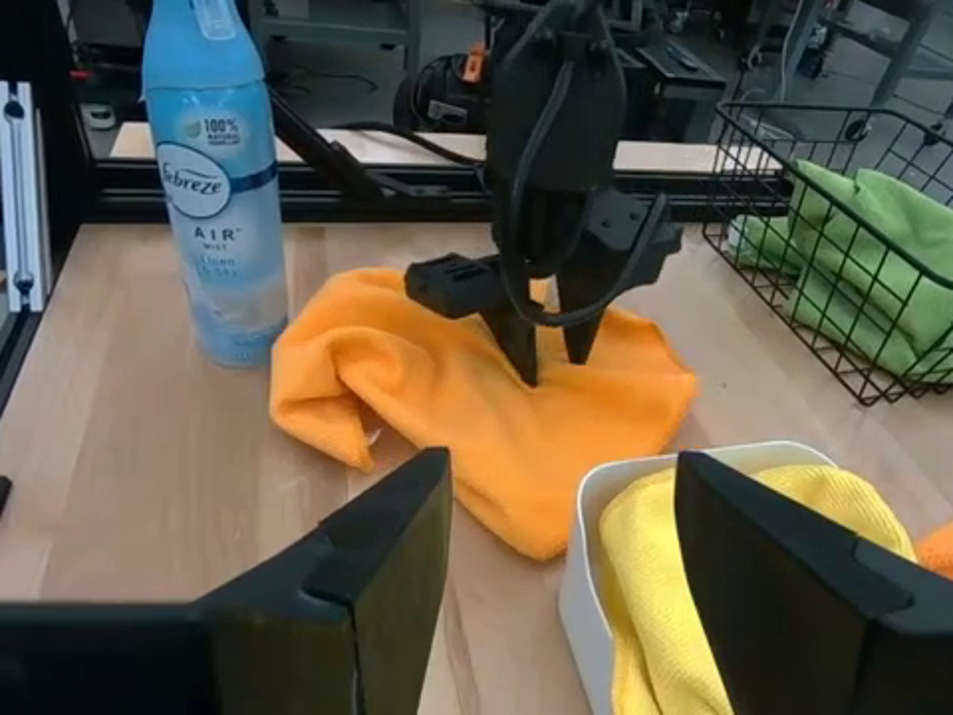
Sideways distance, fingertips to the blue bottle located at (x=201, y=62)? A rough figure will do. Roughly 15 cm to the left for the blue bottle.
What side-to-side motion aligns the claw with the ribbed orange microfiber cloth located at (x=370, y=350)? A rough figure will do. Best guess: 9 cm to the left.
Ignoring left-right and up-down, how far ahead of the fingers along the gripper's axis is the ribbed orange microfiber cloth located at (x=370, y=350)? A rough figure will do. 26 cm or so.
Identify whether the end effector should move up or down in the wrist image to point at the blue bottle. Go up to aim at the blue bottle.
How far should I advance the hand so its fingertips are level with the blue bottle? A rough figure will do. It's 22 cm.
